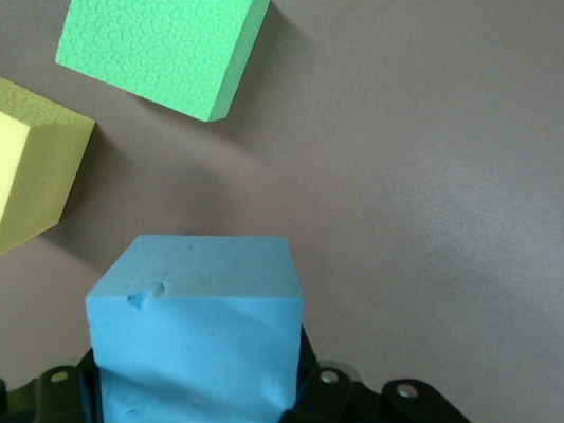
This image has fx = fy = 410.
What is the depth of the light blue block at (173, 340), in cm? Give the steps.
Physical span ≈ 5.9 cm
Edge pixels: (92, 340), (298, 340)
Apparent span = 298 - 92 = 206 px
Depth = focal length * physical span / apparent span = 410 * 5.9 / 206 = 11.7 cm
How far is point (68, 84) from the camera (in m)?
0.209
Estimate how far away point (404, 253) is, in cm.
21.2
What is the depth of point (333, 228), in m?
0.213
